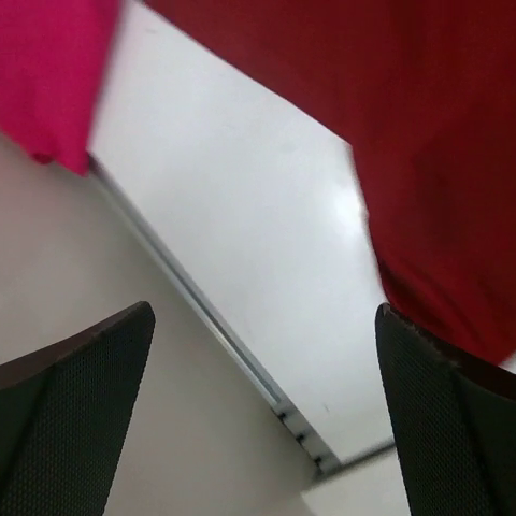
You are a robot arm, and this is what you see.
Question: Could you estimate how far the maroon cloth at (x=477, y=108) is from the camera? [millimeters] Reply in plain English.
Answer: Depth: 259 mm.

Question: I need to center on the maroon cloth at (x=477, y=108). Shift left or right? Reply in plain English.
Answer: Going by the photo, right.

